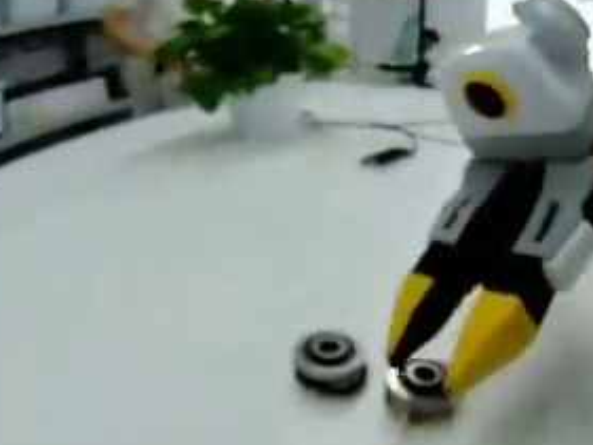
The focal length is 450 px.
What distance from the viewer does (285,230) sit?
17.76 inches

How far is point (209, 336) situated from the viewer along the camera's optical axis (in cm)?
29.5

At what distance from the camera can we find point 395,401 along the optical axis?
0.218m

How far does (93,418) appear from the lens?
0.223m

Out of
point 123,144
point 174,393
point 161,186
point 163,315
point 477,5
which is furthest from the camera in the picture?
point 477,5

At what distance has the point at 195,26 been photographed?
2.576 ft

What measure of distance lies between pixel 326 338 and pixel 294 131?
26.84 inches

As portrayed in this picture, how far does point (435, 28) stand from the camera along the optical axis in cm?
487.3

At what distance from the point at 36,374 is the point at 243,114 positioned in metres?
0.670

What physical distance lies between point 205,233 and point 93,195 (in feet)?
0.844

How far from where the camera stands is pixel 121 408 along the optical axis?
0.231m

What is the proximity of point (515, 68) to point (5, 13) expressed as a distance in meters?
2.337

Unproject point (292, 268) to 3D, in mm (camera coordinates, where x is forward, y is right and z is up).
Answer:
(377, -4, -39)

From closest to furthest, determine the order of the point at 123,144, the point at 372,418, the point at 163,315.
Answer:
the point at 372,418, the point at 163,315, the point at 123,144

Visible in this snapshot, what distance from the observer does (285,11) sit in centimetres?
76.6

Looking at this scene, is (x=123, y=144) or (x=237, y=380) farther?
(x=123, y=144)

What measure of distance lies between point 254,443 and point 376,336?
0.385ft

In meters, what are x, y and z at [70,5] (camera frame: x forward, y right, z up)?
(1.893, -1.127, 1.168)

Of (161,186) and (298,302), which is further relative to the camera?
(161,186)

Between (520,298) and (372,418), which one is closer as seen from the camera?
(520,298)

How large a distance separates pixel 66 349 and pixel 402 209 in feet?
1.216

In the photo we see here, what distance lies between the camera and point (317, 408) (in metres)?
0.231

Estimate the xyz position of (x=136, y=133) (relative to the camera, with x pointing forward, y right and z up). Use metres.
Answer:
(1.033, -0.385, 0.228)
